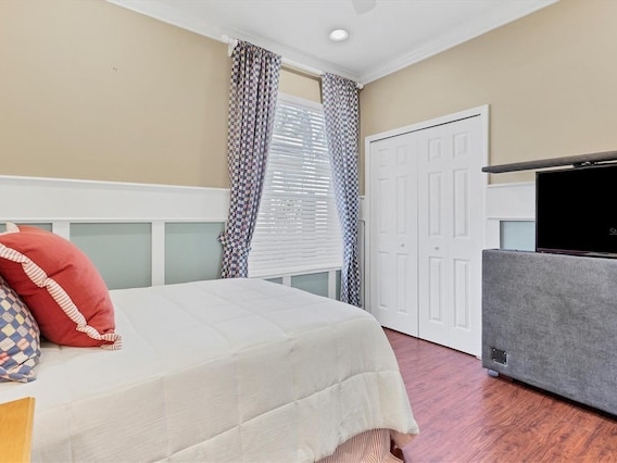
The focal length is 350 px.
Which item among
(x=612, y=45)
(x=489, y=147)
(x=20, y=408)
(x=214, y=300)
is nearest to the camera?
(x=20, y=408)

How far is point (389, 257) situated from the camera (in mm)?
3582

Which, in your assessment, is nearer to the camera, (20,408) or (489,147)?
(20,408)

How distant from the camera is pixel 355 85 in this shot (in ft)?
12.2

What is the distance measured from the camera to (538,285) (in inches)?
87.7

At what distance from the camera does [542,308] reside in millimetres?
2208

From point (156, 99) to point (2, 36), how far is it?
89cm

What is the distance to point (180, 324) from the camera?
1.40m

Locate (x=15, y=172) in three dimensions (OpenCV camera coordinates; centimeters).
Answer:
(-177, -36, 205)

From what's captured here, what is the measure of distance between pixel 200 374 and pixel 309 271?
2395 mm

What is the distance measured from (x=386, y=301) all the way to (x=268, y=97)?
2.31 m

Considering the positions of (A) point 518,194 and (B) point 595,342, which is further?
(A) point 518,194

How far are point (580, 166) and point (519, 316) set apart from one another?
1.00 metres

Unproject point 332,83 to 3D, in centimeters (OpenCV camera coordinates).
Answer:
(24, -149, 349)

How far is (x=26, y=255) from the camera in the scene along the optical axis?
103 cm

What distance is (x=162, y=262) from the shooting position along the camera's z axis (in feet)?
8.38

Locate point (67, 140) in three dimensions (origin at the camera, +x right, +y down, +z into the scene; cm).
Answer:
(-156, -59, 221)

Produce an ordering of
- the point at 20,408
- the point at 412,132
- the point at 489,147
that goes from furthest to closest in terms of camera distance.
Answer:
1. the point at 412,132
2. the point at 489,147
3. the point at 20,408

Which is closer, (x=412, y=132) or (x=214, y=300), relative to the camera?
(x=214, y=300)

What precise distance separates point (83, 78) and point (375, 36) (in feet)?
7.55

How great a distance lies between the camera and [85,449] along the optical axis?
33.4 inches

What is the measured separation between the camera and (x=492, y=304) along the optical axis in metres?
2.47

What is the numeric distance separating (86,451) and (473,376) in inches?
96.6
